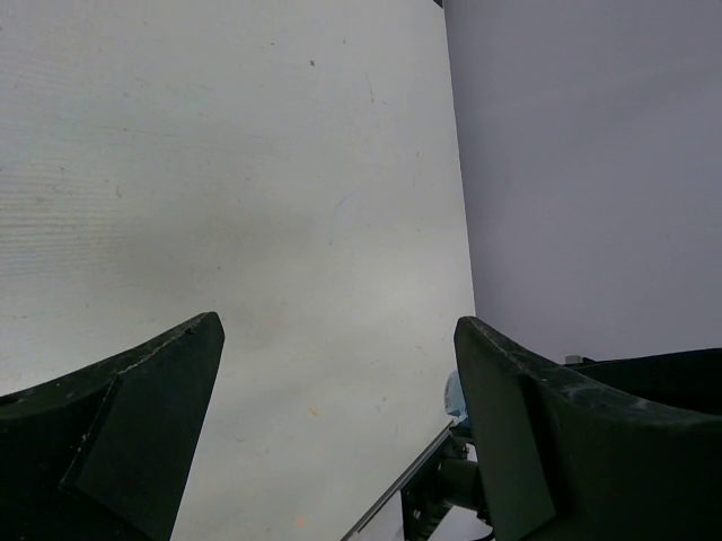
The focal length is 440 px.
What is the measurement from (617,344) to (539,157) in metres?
0.34

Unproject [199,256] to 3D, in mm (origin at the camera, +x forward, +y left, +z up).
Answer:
(323, 112, 13)

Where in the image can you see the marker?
(454, 397)

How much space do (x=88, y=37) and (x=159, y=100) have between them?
52 mm

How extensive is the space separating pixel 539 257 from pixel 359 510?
0.52 m

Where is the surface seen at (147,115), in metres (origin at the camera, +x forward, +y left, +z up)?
(0.293, 0.137, 0.106)

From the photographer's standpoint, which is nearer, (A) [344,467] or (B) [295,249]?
(B) [295,249]

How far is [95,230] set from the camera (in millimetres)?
263

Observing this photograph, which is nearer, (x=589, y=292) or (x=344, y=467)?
(x=344, y=467)

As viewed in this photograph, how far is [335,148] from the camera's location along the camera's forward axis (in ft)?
1.53

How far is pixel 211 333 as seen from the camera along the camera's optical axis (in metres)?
0.14

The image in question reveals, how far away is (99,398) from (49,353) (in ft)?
0.66

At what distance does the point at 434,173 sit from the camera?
2.204ft

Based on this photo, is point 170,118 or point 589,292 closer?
point 170,118

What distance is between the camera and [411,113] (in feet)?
2.02

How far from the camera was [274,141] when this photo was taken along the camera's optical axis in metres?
0.39

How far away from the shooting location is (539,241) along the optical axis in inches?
30.30

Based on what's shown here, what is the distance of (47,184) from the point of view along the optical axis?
243 millimetres
